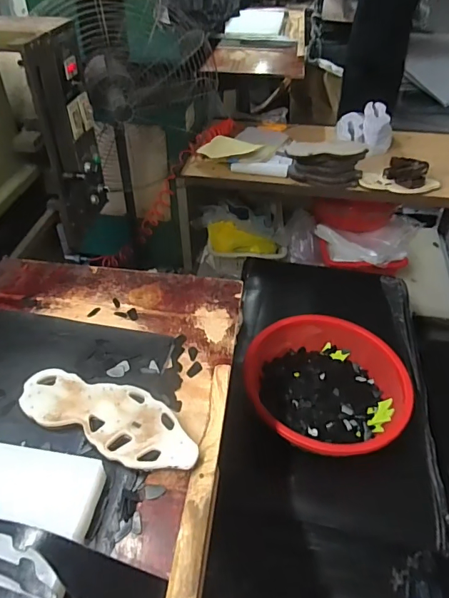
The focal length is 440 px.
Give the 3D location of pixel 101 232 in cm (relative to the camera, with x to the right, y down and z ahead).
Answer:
(-59.0, -32.7, 209.3)

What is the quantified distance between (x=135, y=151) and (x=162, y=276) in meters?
1.018

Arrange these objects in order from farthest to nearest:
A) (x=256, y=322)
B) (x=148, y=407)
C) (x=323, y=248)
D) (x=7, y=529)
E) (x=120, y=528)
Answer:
1. (x=323, y=248)
2. (x=256, y=322)
3. (x=148, y=407)
4. (x=120, y=528)
5. (x=7, y=529)

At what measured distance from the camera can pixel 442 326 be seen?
187.2 centimetres

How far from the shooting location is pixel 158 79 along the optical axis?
1407 mm

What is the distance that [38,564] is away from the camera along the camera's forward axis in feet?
1.545

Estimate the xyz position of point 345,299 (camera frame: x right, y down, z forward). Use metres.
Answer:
(0.406, -0.004, 1.492)

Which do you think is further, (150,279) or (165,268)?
(165,268)

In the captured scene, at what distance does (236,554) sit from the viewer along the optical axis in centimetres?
126.0

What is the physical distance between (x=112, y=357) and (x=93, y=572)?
0.318 metres

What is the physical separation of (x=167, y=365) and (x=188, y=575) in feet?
0.999

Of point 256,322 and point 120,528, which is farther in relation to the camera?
point 256,322

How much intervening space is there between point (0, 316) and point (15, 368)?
0.135 m

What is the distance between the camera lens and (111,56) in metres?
1.250

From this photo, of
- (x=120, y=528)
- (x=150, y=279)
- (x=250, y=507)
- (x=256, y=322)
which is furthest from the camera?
(x=256, y=322)

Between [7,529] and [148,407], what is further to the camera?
[148,407]

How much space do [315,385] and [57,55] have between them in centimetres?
99.0

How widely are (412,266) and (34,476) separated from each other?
70.57 inches

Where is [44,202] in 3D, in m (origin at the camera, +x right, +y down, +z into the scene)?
(-0.435, -0.237, 1.050)

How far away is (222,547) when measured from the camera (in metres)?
1.265

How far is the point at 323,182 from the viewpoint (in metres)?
1.523

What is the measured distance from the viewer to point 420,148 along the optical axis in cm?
173.1

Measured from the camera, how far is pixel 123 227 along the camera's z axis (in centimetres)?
209.5
